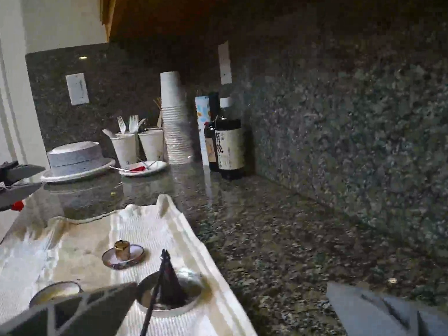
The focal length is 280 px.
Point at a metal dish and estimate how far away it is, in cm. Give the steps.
Pixel: (69, 285)
Edges: (31, 298), (79, 284)
Size in pixels = sqrt((79 - 31)^2 + (298 - 284)^2) = 50 px
Real size: about 5.6 cm
Depth = focal length * real size / size in pixels = 280 * 5.6 / 50 = 31.4 cm
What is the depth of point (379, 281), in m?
0.329
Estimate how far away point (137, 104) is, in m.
1.123
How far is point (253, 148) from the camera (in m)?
0.757
